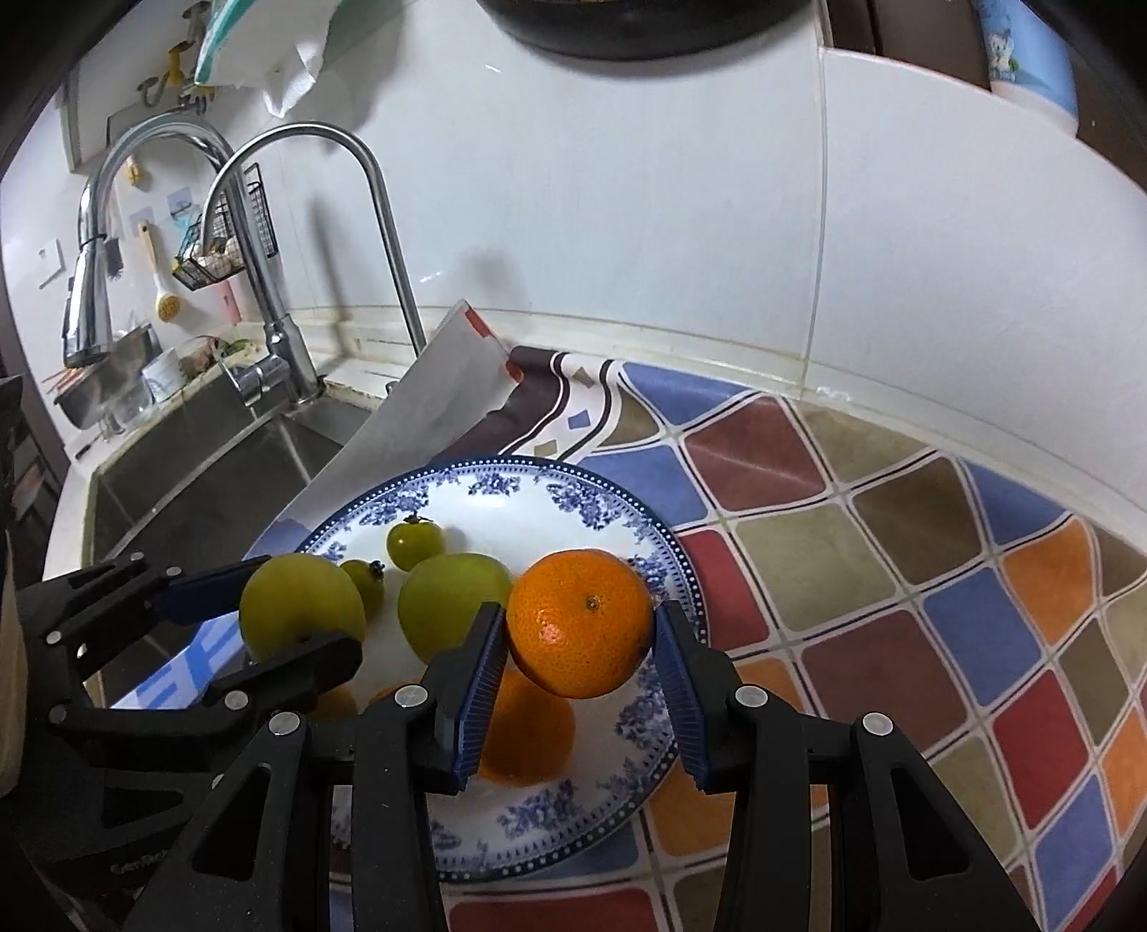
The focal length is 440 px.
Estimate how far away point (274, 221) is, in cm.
42.0
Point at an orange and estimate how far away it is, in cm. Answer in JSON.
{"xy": [581, 624], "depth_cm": 10.5}
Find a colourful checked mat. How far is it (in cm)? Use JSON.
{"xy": [933, 574], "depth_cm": 17.3}
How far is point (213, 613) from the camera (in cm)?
11.9
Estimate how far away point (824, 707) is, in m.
0.140
